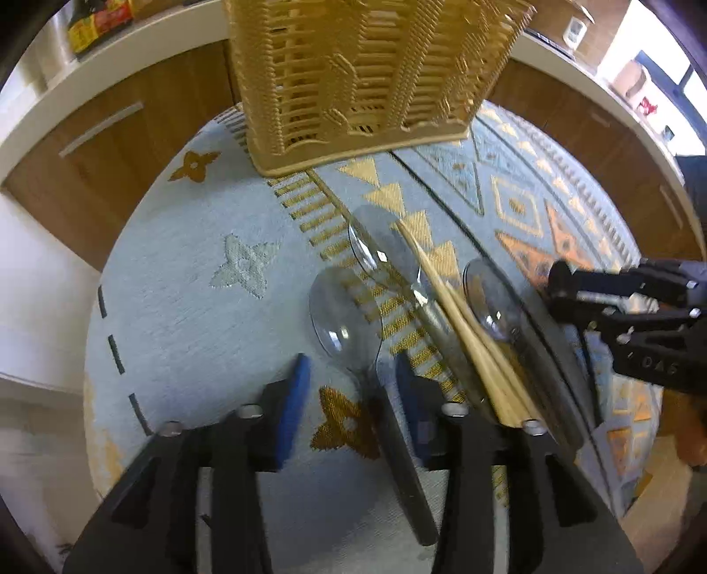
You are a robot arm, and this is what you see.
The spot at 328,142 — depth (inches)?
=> 6.1 in
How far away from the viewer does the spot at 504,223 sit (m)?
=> 0.172 m
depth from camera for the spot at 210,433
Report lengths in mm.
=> 71 mm
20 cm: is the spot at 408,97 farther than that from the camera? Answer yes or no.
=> no
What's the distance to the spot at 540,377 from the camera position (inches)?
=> 5.4 in
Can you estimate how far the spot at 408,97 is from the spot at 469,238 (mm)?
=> 100 mm
